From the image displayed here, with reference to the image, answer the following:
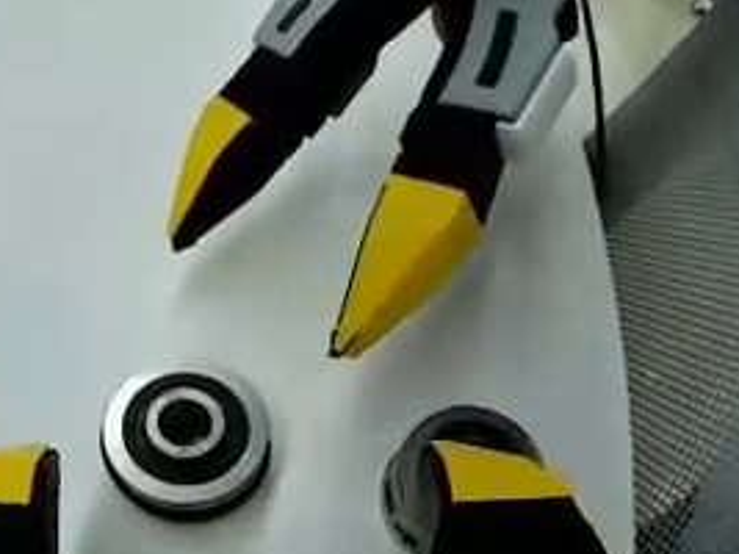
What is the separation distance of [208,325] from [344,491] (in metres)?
0.068

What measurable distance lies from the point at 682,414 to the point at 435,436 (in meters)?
0.118

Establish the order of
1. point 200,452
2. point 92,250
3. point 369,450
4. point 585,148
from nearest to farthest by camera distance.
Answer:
point 200,452
point 369,450
point 92,250
point 585,148

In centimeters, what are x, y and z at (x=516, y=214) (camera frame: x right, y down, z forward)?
(6.4, -2.5, 24.7)

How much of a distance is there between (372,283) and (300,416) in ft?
0.171

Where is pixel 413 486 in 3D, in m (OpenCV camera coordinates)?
(0.013, 0.054, 0.144)

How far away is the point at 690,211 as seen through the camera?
0.243m

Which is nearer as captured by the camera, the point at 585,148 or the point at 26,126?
the point at 26,126

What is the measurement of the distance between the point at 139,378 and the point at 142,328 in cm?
3.4

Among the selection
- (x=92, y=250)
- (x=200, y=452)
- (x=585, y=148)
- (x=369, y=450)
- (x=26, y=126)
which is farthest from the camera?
(x=585, y=148)

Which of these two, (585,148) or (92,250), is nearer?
(92,250)

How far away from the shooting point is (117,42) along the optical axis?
0.276 m

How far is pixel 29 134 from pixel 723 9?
1.119 feet

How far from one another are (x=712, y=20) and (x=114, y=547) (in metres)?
0.330

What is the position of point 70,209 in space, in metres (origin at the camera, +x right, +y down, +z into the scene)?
(-0.111, -0.023, 0.197)

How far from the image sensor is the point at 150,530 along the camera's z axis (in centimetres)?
13.7

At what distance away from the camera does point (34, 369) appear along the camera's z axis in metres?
0.156

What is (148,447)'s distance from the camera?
133mm

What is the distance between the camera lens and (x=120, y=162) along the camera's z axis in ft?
0.719

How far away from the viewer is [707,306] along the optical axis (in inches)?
8.60

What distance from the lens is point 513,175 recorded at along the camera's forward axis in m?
0.264

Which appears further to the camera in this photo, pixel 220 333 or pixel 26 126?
pixel 26 126

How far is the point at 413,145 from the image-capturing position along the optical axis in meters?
0.148
